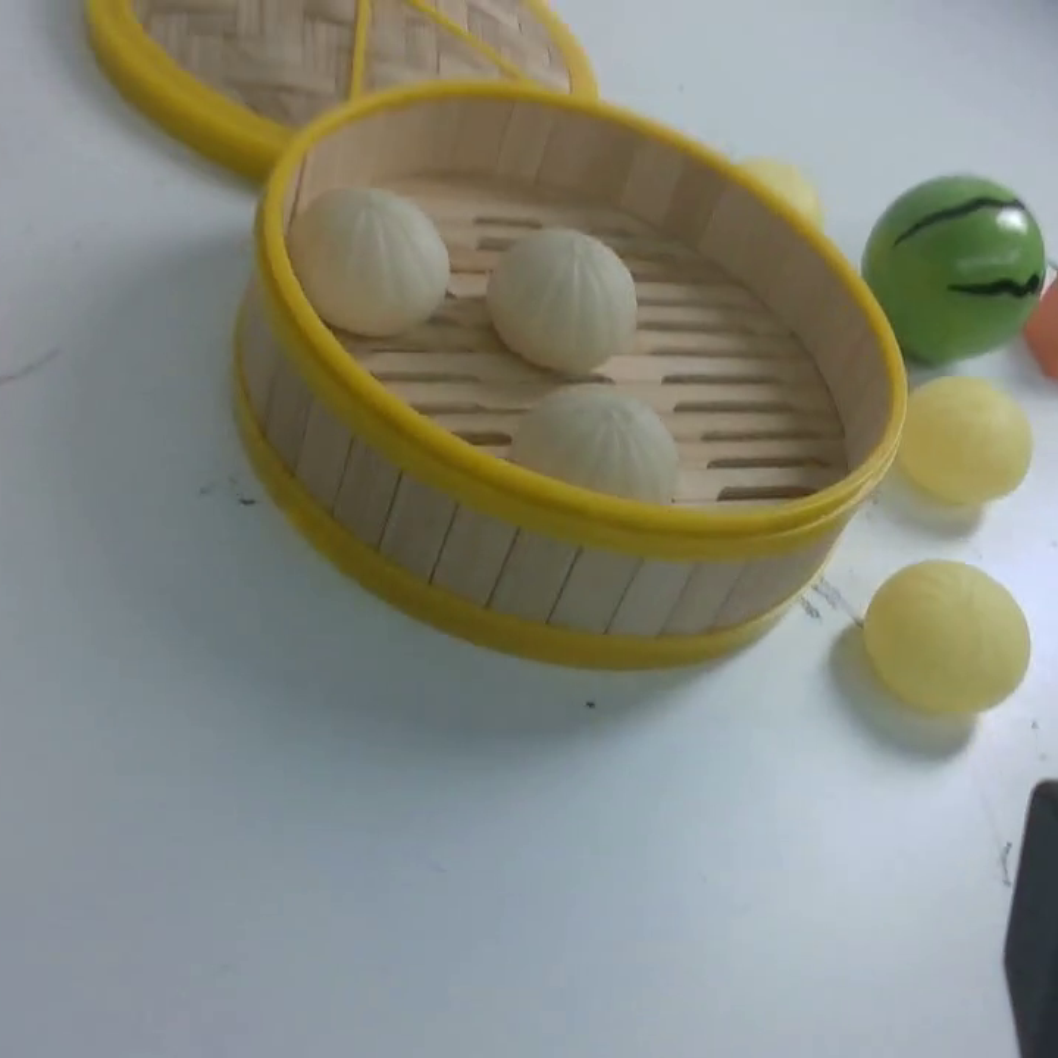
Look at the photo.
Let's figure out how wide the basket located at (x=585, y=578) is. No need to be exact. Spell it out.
Twenty centimetres.

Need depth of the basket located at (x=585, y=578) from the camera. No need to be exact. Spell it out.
Thirty-eight centimetres.

